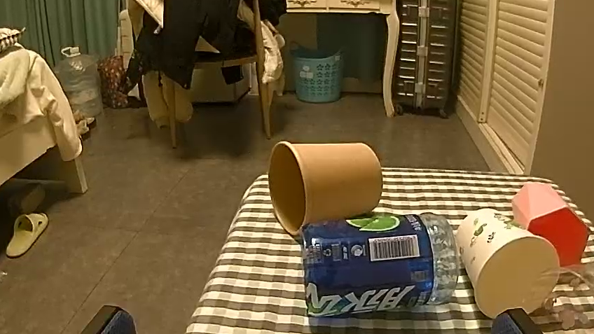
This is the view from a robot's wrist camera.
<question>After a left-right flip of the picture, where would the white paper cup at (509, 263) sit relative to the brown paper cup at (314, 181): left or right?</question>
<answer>left</answer>
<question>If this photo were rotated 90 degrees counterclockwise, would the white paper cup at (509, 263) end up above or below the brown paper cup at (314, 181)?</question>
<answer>above</answer>
